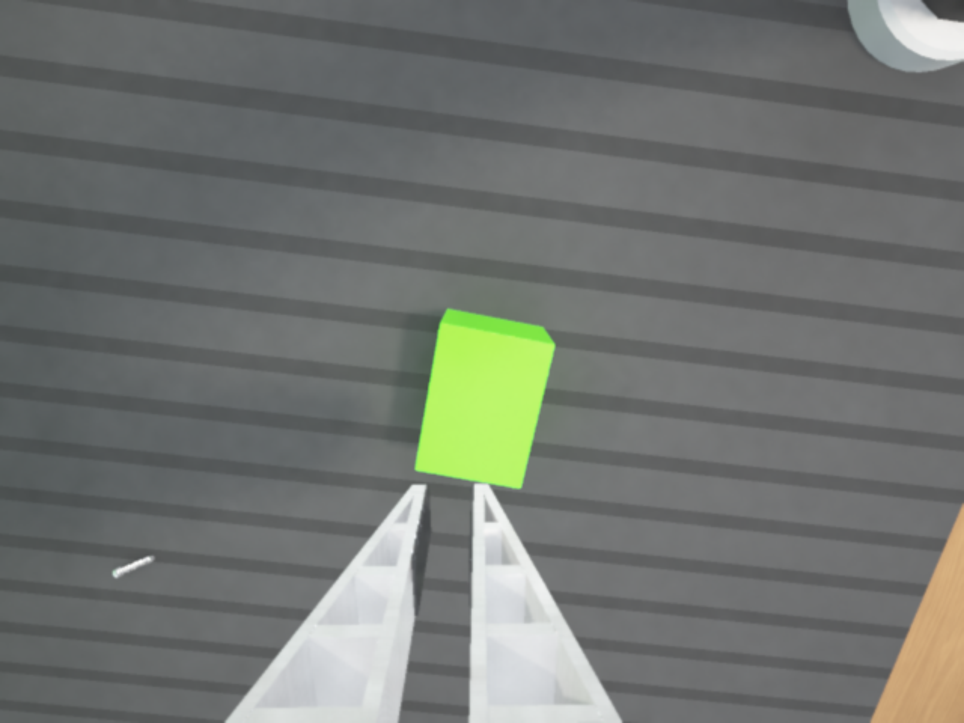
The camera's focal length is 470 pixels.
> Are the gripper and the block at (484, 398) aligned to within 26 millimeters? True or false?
true
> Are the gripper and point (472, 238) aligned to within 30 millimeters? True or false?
false
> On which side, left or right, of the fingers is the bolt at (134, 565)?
left
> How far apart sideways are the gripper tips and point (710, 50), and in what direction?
0.129 meters right
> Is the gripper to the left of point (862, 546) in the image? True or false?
true
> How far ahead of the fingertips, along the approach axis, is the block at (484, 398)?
0.094 meters
